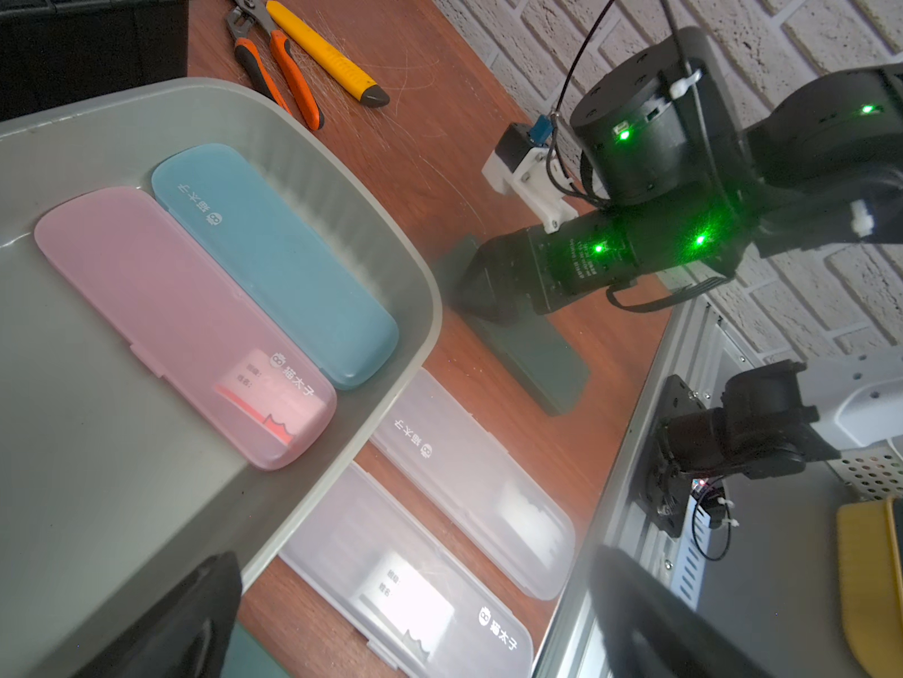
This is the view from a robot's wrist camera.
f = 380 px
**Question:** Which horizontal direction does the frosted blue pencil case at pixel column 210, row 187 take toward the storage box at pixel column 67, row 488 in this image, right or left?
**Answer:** left

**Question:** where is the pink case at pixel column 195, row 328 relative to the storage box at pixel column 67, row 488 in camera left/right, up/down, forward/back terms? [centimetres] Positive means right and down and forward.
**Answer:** 4.5, -8.6, 4.7

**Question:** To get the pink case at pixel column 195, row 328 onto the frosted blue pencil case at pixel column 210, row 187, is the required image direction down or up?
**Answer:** up

